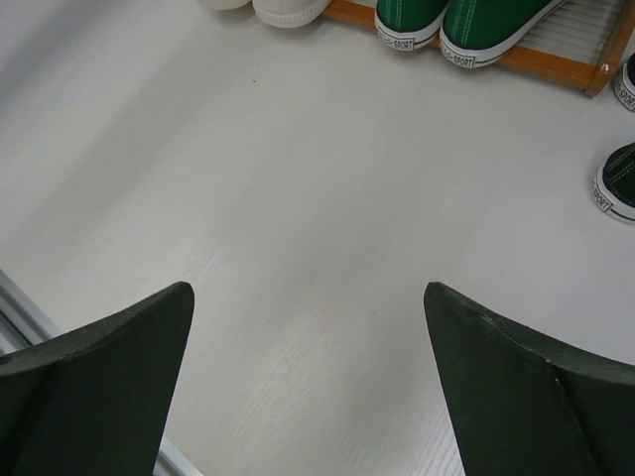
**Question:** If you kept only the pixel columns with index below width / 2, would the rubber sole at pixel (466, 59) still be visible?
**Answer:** no

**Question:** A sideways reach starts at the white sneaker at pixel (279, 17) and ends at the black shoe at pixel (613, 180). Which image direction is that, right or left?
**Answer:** right

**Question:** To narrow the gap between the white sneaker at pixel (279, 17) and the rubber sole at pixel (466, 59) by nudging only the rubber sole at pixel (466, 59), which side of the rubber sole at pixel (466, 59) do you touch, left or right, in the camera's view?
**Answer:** right

